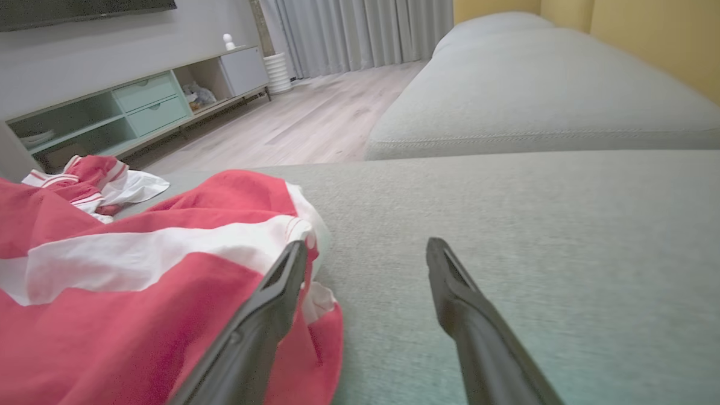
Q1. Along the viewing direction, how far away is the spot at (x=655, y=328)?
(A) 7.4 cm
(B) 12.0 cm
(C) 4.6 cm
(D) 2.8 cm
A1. B

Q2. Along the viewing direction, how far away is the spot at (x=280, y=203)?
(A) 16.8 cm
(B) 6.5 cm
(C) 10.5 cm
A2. A

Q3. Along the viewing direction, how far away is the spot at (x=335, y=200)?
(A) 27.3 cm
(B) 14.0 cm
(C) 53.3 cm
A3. A

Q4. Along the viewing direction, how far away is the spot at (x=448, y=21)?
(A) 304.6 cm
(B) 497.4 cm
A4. A

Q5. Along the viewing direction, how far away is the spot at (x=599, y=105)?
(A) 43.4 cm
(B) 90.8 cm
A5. A

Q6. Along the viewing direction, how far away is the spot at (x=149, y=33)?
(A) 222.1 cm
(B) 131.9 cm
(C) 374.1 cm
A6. A

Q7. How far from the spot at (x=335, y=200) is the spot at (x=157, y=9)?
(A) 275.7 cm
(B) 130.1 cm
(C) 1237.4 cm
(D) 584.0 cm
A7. A

